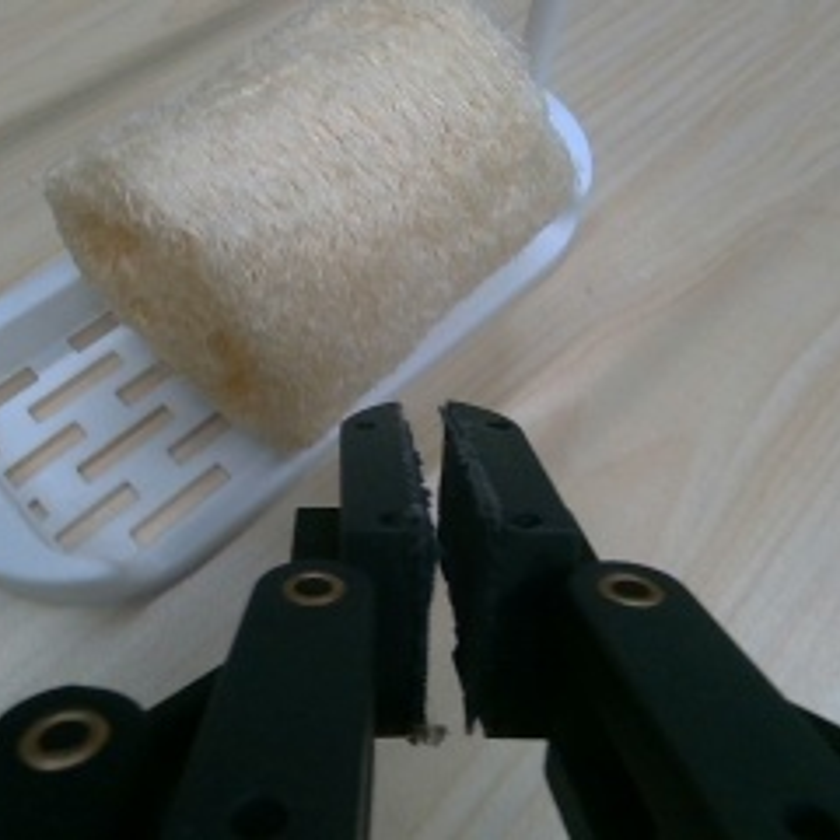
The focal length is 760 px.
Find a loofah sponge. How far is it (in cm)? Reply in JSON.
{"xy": [299, 204], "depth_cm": 12.0}
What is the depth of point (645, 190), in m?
0.196
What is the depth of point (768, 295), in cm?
18.2
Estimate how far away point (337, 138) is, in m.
0.121
